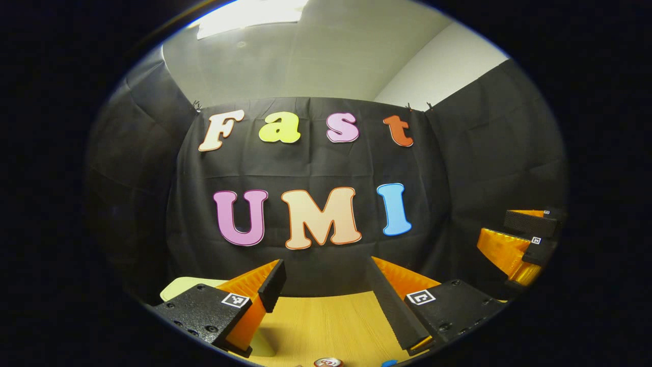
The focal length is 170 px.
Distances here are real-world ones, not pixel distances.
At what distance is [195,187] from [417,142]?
1.317 metres

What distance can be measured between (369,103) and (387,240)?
0.945m

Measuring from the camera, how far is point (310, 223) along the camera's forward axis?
68.6 cm

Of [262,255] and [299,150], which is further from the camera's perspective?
[299,150]

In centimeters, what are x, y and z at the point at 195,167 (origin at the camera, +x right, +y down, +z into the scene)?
(-72.8, -11.6, 68.5)

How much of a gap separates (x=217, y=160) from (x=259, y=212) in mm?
396

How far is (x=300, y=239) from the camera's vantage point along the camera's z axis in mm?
668

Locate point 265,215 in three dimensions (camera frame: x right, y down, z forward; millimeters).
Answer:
(-272, 148, 685)

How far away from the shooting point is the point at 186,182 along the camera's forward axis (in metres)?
0.662

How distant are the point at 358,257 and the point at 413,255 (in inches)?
11.47

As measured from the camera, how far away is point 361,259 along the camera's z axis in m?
0.664

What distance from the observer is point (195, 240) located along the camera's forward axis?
2.004ft

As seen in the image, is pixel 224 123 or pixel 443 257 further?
pixel 224 123

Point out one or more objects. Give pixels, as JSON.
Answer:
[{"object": "wooden table", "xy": [326, 326]}, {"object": "pop can", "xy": [328, 362]}, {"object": "pale yellow-green bin", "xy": [178, 286]}]

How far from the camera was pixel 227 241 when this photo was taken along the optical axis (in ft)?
2.102

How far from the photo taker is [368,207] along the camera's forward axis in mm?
723

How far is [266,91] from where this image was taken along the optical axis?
1.724 meters
